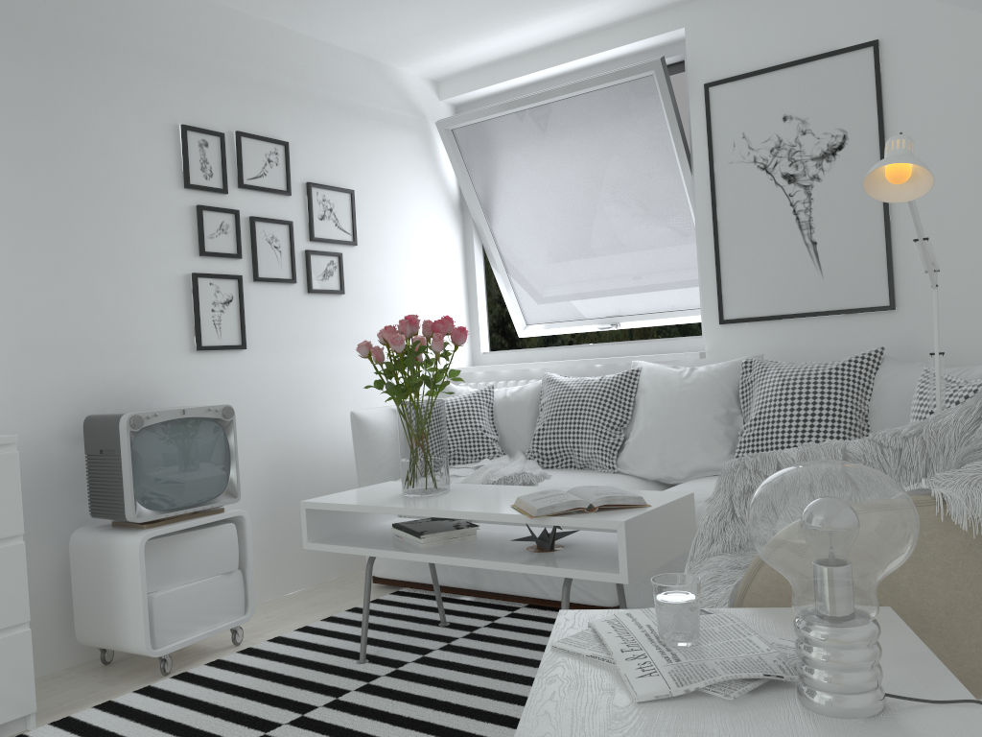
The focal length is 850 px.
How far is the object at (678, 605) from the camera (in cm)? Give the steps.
Opposite edges: (674, 573), (676, 645)
Physical size ≈ 10.0 cm
Size in the image = √((676 - 674)² + (645 - 573)²) = 72 px
Depth = focal length × physical size / size in the image = 850 × 10.0 / 72 = 118.1 cm
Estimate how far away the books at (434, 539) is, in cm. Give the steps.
Opposite edges: (392, 533), (474, 538)
Physical size ≈ 26.9 cm
Size in the image = √((474 - 392)² + (538 - 533)²) = 82 px
Depth = focal length × physical size / size in the image = 850 × 26.9 / 82 = 278.8 cm
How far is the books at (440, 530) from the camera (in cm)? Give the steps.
Opposite edges: (394, 534), (477, 524)
Physical size ≈ 27.5 cm
Size in the image = √((477 - 394)² + (534 - 524)²) = 84 px
Depth = focal length × physical size / size in the image = 850 × 27.5 / 84 = 278.3 cm
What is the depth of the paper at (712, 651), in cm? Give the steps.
Opposite edges: (616, 667), (792, 643)
Physical size ≈ 24.5 cm
Size in the image = √((792 - 616)² + (667 - 643)²) = 178 px
Depth = focal length × physical size / size in the image = 850 × 24.5 / 178 = 117.0 cm
